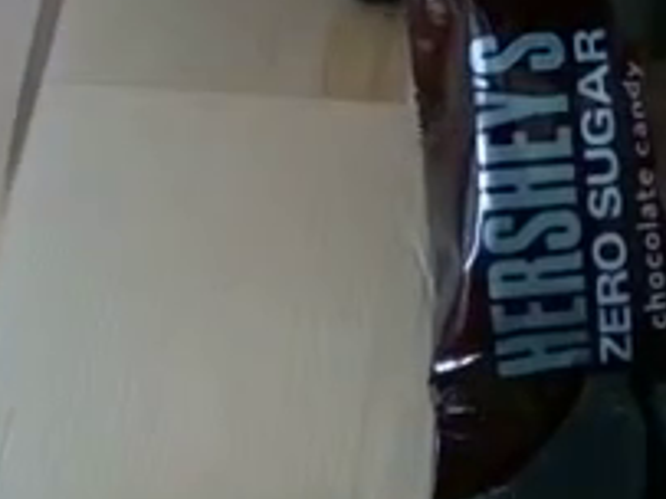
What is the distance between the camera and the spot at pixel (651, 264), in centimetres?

Close to 10 centimetres.

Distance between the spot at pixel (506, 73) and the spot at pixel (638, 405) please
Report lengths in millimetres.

I get 34 millimetres.

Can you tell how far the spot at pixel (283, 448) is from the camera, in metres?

That's 0.11 metres.

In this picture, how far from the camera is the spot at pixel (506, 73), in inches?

Roughly 4 inches from the viewpoint.

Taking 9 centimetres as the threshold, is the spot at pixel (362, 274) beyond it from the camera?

Yes.

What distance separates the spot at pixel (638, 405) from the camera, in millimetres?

The spot at pixel (638, 405) sits about 97 millimetres away.

